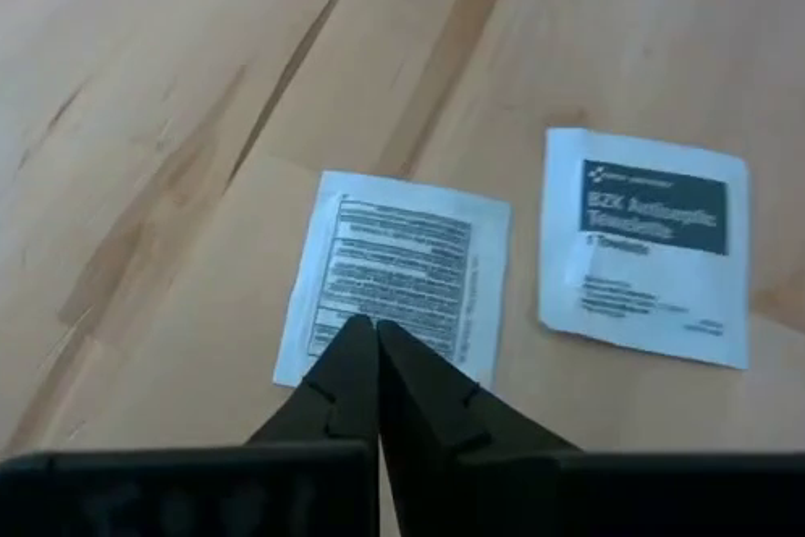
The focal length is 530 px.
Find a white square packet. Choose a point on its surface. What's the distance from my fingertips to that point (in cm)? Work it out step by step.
Where the fingertips would meet: pixel (381, 342), depth ≈ 11.0 cm
White square packet: pixel (645, 198), depth ≈ 13.5 cm
Ahead = object depth − fingertip depth = 13.5 − 11.0 = 2.5 cm
Right of the fingertips ≈ 7.1 cm
Down from the fingertips ≈ -3.3 cm
Total distance = √(ahead² + right² + down²) = √(2.5² + 7.1² + (-3.3)²) = 8.2 cm
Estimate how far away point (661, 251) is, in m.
0.130
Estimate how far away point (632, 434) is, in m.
0.119
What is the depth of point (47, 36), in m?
0.158
